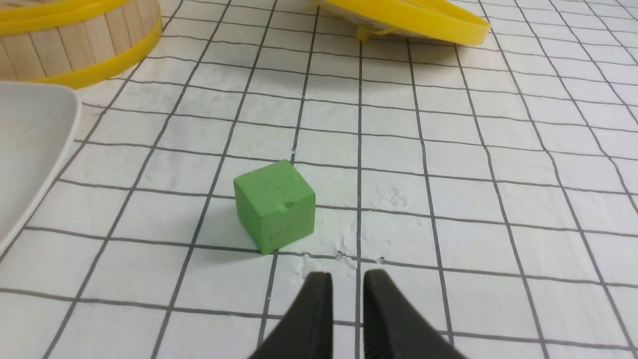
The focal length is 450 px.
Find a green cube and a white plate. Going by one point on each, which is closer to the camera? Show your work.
Green cube: pixel (273, 191), depth: about 24.6 cm
White plate: pixel (38, 106), depth: about 31.5 cm
Comparison: 24.6 < 31.5
Closer to the camera: green cube
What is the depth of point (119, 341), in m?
0.217
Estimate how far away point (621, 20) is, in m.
0.534
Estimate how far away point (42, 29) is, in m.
0.320
